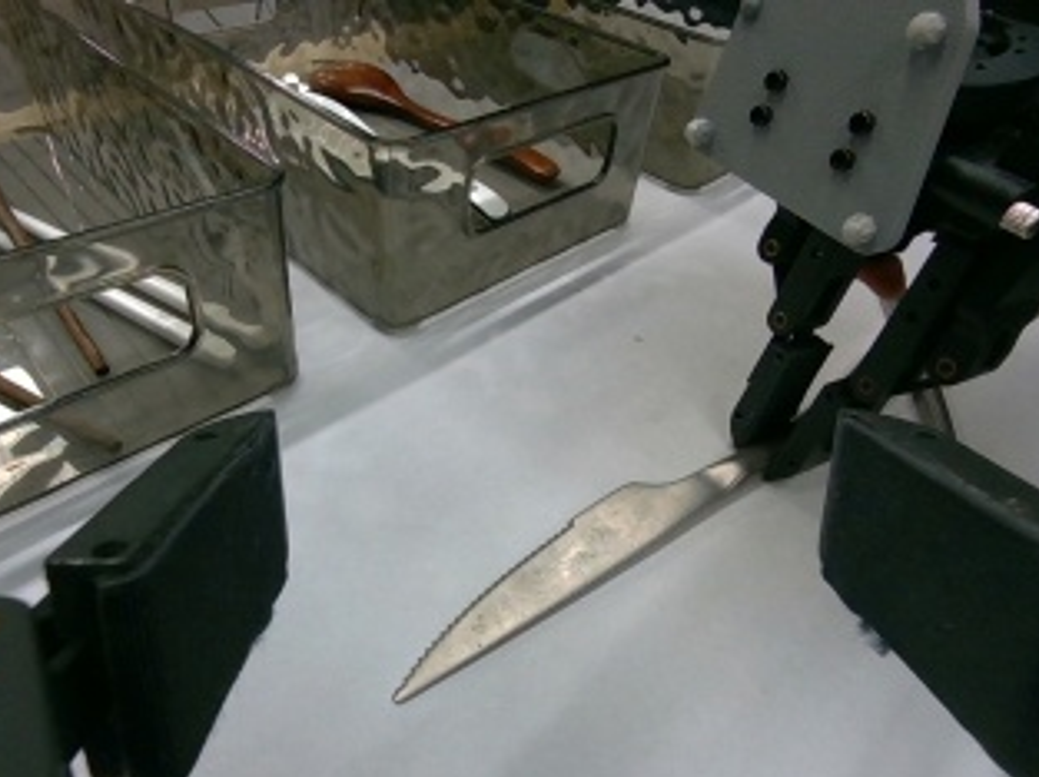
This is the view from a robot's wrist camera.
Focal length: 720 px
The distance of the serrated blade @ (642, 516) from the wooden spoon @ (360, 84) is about 12.4 in.
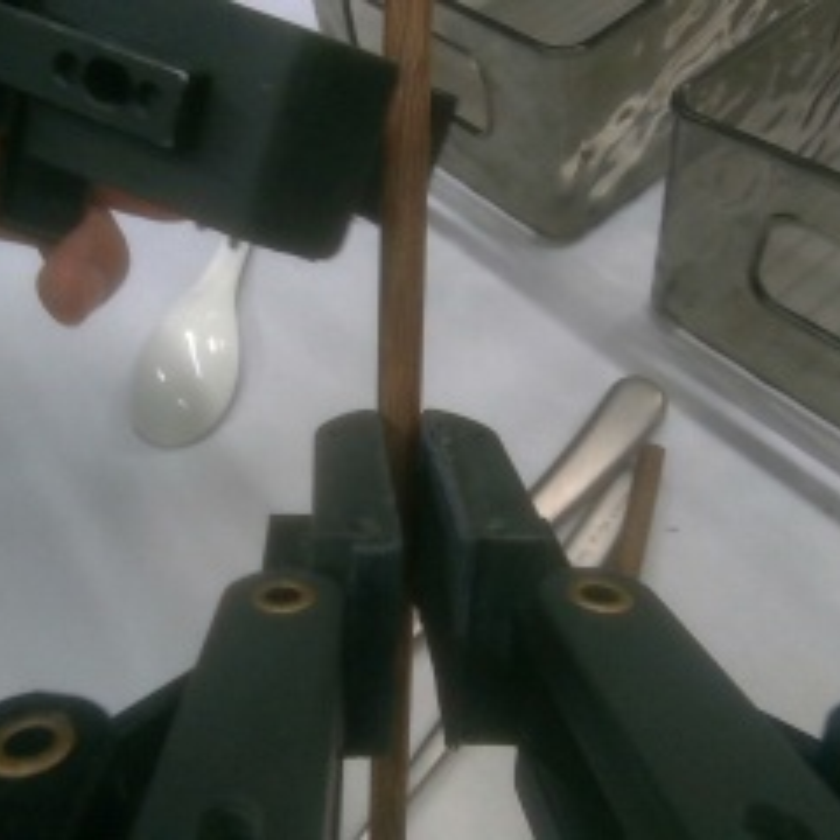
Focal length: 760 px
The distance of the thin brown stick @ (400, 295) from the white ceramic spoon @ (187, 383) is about 7.5 in.
